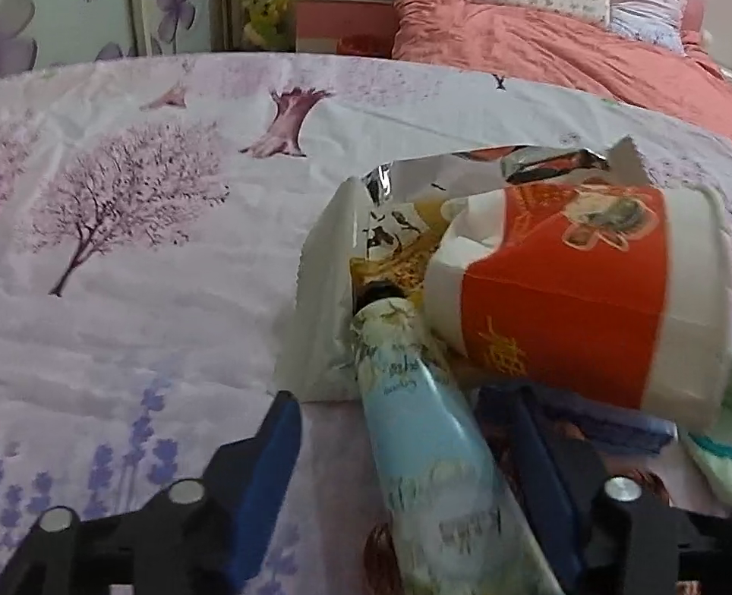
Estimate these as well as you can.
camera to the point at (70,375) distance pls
15.2 centimeters

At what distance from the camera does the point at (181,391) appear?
15.4 centimeters

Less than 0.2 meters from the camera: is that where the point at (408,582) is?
yep

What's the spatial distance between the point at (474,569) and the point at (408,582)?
1.5 centimeters

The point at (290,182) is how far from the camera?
23.6 centimeters

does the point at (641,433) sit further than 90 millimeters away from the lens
yep

